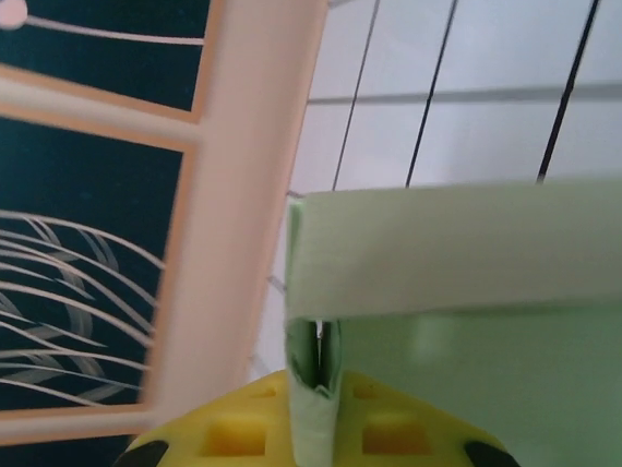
the surface at (558, 15) distance from viewpoint: 216 millimeters.
the surface at (171, 375) behind the surface at (515, 44) (depth): 286 millimeters.
farther of the surface at (30, 314) and the surface at (225, 347): The surface at (225, 347).
the surface at (588, 118) observed depth: 197 millimeters.
